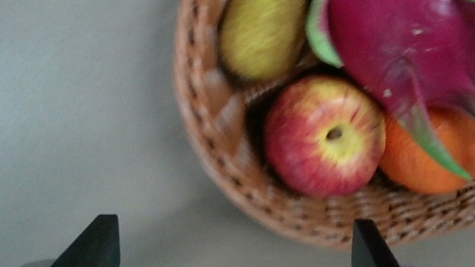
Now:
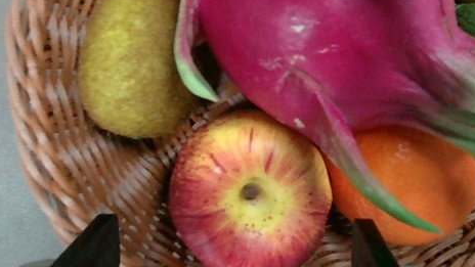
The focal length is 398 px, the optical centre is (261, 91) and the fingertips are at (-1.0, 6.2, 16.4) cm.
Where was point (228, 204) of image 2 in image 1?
[321, 139]
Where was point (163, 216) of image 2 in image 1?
[247, 136]
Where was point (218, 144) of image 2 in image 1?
[322, 96]
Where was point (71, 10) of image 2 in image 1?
out of view
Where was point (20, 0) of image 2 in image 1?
out of view
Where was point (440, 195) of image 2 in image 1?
[460, 162]
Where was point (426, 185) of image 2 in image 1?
[452, 153]
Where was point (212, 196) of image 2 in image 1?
[312, 131]
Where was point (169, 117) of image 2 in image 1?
[284, 68]
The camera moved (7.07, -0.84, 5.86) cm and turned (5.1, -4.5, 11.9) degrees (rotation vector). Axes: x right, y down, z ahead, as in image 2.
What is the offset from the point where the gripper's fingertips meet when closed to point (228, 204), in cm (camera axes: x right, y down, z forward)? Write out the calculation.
Match in image 1: (321, 139)
Lens distortion: small
With the camera's turn undone = (321, 139) rotated by (-5.1, 4.5, -11.9) degrees = (367, 159)
Disparity in x = 367 - 228 = 139 px
Pixels from centre = 367 - 261 = 106 px
Depth = (focal length · move right - pixels from centre · move ahead) / disparity = (398 · 7.07 - 106 · 5.86) / 139 = (2813.86 - 621.16) / 139 = 2192.7 / 139 = 15.8 cm
Right of the camera = (x - centre x) · depth / focal length = (228 - 261) · 15.8 / 398 = -1.3 cm
Down from the camera = (y - centre y) · depth / focal length = (204 - 91) · 15.8 / 398 = 4.5 cm
From the fingertips = (right, down, depth) - fingertips = (-1.3, 4.5, 15.8) - (-1.0, 6.2, 16.4) = (-0.3, -1.7, -0.6) cm
If I closed now, would that point be between the fingertips? maybe
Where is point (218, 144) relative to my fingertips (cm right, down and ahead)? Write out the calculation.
Match in image 1: (322, 96)
Lens distortion: small
With the camera's turn undone = (322, 96) rotated by (-5.1, 4.5, -11.9) degrees = (358, 115)
Disparity in x = 358 - 218 = 140 px
Pixels from centre = 358 - 261 = 97 px
Depth = (focal length · move right - pixels from centre · move ahead) / disparity = (398 · 7.07 - 97 · 5.86) / 140 = (2813.86 - 568.42) / 140 = 2245.44 / 140 = 16.0 cm
Right of the camera = (x - centre x) · depth / focal length = (218 - 261) · 16.0 / 398 = -1.7 cm
Down from the camera = (y - centre y) · depth / focal length = (144 - 91) · 16.0 / 398 = 2.1 cm
From the fingertips = (right, down, depth) - fingertips = (-1.7, 2.1, 16.0) - (-1.0, 6.2, 16.4) = (-0.7, -4.1, -0.4) cm
If I closed now, would that point be between the fingertips? no
